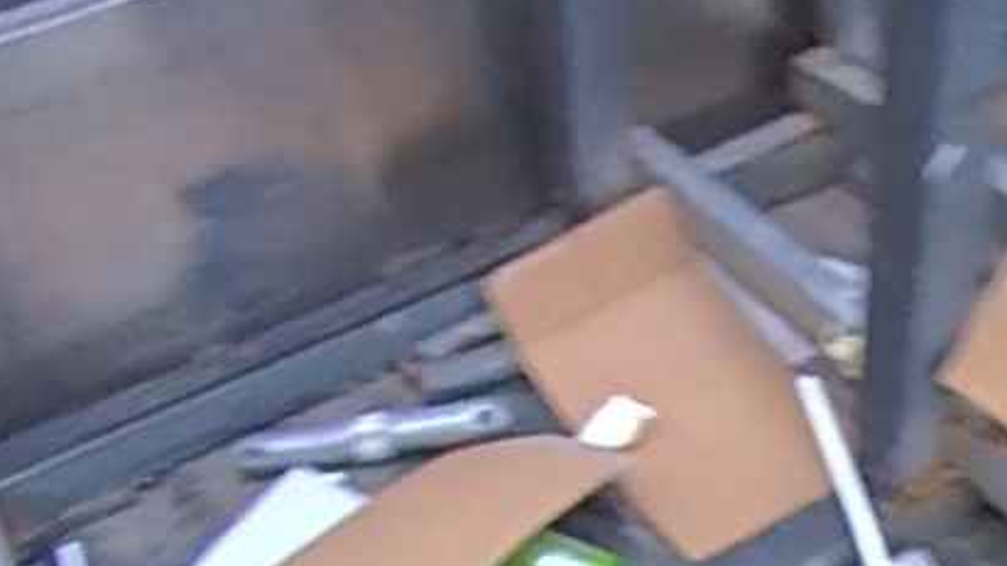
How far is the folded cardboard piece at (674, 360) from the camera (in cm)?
118.5
